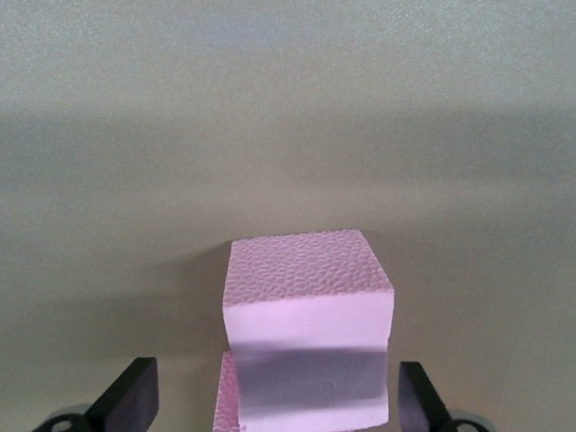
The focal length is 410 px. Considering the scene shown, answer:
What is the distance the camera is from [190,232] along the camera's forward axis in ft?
0.62

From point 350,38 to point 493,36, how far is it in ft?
0.20

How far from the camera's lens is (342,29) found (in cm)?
16.2

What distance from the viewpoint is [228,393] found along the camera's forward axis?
178 mm

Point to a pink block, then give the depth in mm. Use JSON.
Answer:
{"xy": [307, 286], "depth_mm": 143}

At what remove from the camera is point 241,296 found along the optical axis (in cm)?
14.1

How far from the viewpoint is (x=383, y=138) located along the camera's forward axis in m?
0.18

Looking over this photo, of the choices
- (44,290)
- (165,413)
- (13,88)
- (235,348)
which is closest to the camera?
(235,348)

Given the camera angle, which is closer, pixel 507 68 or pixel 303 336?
pixel 303 336

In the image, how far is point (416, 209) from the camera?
19.0 cm

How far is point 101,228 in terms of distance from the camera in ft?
0.61

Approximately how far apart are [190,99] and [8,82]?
0.227 feet

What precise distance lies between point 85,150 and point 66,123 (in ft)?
0.04

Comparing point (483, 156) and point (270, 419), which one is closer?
point (270, 419)

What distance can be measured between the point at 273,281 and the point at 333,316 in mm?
26

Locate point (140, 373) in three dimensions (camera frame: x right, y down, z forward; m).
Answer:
(-0.049, 0.053, 0.137)

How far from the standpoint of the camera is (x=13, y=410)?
0.712ft

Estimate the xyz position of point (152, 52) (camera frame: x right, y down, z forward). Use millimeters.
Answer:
(-52, -64, 162)
